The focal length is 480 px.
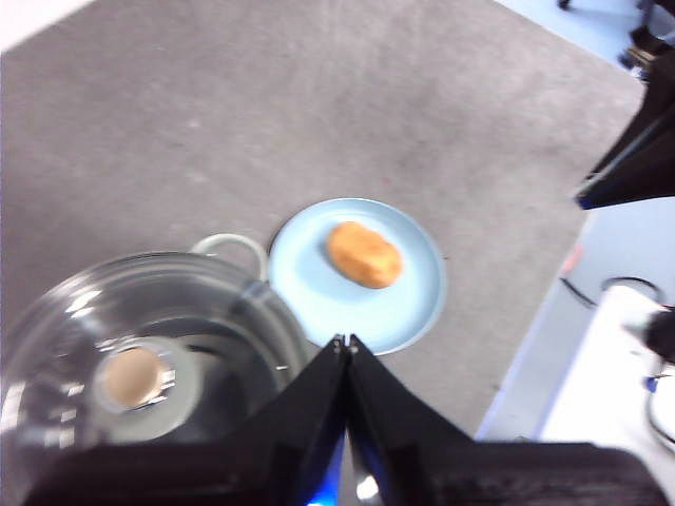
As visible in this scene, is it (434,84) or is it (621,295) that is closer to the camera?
(621,295)

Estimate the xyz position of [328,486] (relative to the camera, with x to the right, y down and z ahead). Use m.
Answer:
(-0.003, 0.048, 0.099)

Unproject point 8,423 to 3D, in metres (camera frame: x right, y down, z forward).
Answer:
(-0.242, 0.122, 0.344)

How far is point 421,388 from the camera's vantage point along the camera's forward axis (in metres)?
0.523

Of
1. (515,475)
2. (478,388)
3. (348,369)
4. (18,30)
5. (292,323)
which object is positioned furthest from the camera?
(18,30)

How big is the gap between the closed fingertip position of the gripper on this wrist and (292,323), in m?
0.272

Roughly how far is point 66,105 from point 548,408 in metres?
0.717

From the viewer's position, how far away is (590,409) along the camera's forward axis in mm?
537

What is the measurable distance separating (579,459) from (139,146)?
0.665 meters

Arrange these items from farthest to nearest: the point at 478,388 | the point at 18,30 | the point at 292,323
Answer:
the point at 18,30, the point at 478,388, the point at 292,323

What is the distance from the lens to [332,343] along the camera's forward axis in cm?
12.3

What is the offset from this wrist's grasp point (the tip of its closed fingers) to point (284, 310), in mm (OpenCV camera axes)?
(-51, 21, 270)

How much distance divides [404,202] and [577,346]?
0.279 meters

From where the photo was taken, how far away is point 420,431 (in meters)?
0.081

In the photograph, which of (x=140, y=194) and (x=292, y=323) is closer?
(x=292, y=323)

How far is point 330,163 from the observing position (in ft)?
2.137

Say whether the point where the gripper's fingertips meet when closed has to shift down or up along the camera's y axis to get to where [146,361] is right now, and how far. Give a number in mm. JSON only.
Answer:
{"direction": "down", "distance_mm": 44}

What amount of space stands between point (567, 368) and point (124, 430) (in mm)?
487

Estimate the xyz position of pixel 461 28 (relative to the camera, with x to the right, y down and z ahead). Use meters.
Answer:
(0.196, -0.380, 0.814)

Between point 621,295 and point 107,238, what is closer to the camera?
point 107,238

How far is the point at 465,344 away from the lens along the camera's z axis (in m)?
0.553

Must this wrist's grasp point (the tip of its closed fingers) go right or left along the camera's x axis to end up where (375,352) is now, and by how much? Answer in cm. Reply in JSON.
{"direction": "right", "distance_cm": 3.4}

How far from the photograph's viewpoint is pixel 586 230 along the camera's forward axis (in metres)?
0.646

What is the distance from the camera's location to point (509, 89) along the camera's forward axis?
0.757 meters

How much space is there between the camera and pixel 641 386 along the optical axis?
55.1 cm

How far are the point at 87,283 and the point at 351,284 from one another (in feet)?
0.920

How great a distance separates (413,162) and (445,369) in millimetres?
289
